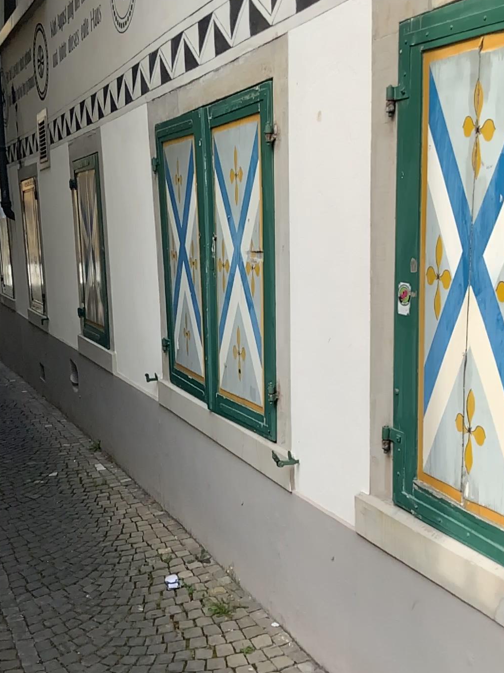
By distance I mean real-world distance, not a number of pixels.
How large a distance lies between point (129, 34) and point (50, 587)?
130 inches

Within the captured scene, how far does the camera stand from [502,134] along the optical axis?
6.72ft

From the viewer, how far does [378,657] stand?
2780 mm

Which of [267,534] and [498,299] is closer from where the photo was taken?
[498,299]

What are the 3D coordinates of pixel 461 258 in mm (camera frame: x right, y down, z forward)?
(589, -221, 2237)

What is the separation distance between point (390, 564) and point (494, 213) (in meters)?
1.26

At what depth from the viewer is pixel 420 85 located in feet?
7.70

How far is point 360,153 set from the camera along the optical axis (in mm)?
2637

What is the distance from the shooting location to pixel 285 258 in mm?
3266

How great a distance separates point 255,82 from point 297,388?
1301 mm

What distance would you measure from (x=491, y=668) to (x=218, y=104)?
2648 millimetres

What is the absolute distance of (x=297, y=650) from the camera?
128 inches

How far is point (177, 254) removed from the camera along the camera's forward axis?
441cm

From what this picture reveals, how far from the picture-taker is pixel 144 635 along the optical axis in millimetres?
3418

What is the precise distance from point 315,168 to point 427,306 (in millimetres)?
811

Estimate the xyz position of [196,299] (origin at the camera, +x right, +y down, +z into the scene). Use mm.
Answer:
(-295, -198, 4204)

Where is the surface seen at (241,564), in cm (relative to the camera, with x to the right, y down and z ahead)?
(-5, 113, 394)

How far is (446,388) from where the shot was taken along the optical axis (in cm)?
236

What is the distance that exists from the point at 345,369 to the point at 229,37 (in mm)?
1657
